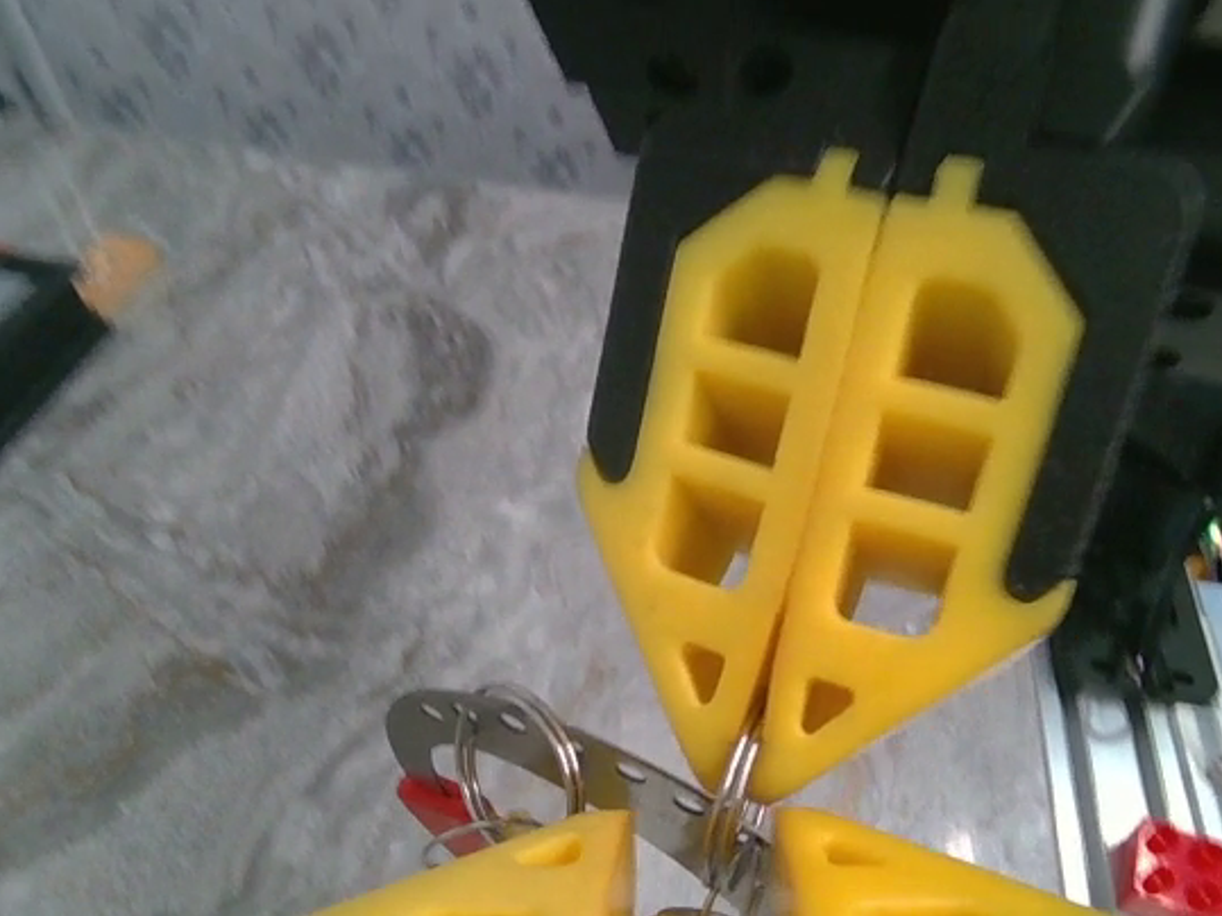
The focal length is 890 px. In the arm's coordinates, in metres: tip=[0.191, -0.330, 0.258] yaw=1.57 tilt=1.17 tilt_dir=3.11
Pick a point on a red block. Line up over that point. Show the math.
Red block: pixel (1220, 883)
Where the gripper would land: (694, 889)
Error right in the picture ≈ 0.204 m
Error up in the picture ≈ 0.080 m
Picture right, in the arm's axes = (cos(yaw), sin(yaw)) = (cos(1.57), sin(1.57)) = (0.001, 1.000)
Picture up, in the arm's axes = (-sin(yaw), cos(yaw)) = (-1.000, 0.001)
Move = error right · picture right + error up · picture up = 0.204 · (0.001, 1.000) + 0.080 · (-1.000, 0.001) = (-0.080, 0.204) m
Target = tip + move = (0.191, -0.330) + (-0.080, 0.204) = (0.111, -0.126) m
Distance to move = √((-0.080)² + 0.204²) = 0.219 m
Lined up before moving (within 0.02 m)? 0.219 ≥ 0.02, so no
